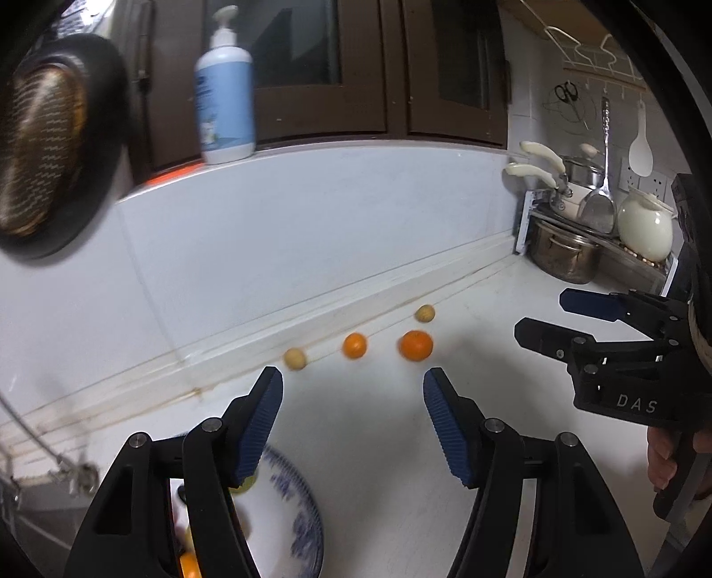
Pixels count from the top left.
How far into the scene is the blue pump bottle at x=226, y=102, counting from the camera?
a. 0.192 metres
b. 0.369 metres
a.
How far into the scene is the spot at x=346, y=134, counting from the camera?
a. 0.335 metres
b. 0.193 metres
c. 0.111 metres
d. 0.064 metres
a.
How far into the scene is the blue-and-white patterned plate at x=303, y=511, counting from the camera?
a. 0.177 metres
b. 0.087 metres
a.
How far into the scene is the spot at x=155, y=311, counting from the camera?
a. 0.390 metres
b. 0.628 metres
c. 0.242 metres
c.
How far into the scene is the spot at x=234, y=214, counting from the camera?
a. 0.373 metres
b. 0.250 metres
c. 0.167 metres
b.
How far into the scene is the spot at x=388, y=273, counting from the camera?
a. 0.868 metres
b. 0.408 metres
b.
